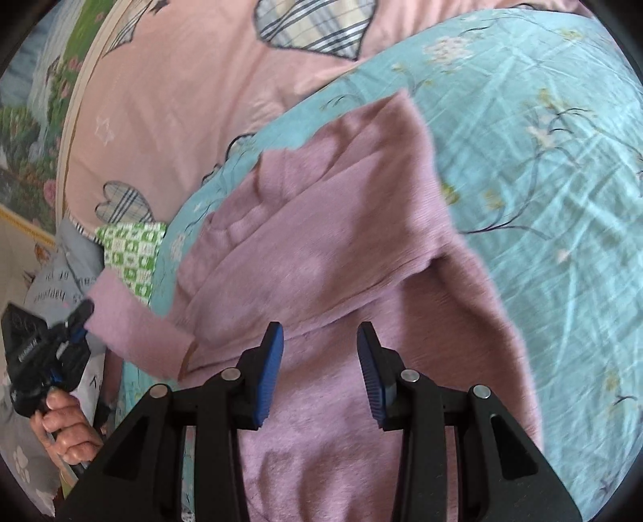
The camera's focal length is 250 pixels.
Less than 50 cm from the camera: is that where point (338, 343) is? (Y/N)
Y.
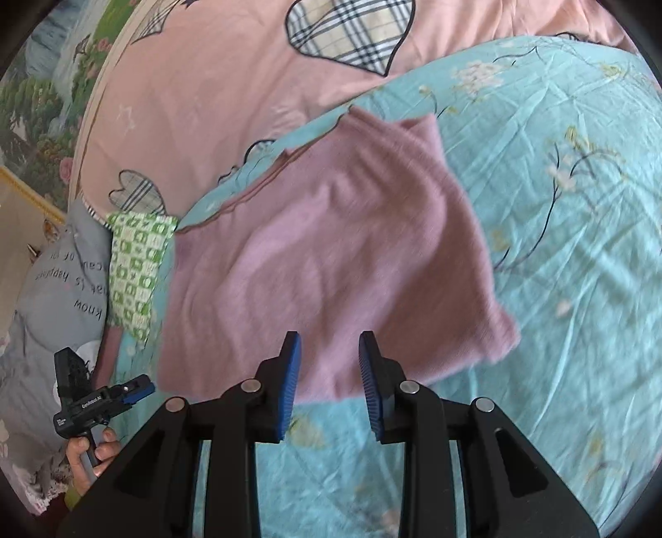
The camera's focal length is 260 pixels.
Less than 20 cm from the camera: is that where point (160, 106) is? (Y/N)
N.
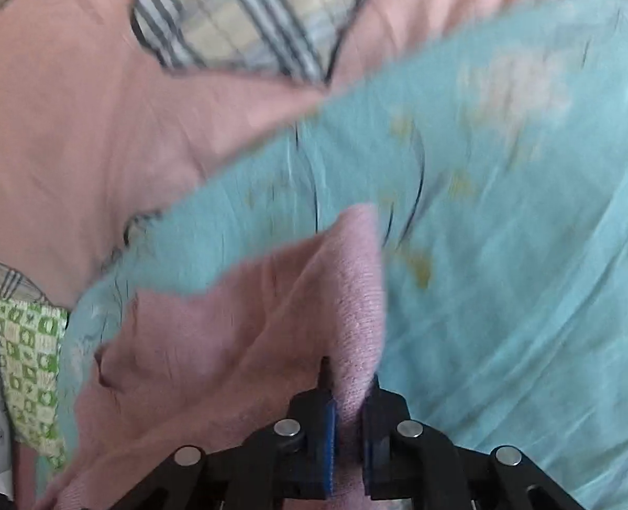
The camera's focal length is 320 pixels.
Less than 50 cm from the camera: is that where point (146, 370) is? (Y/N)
Y.
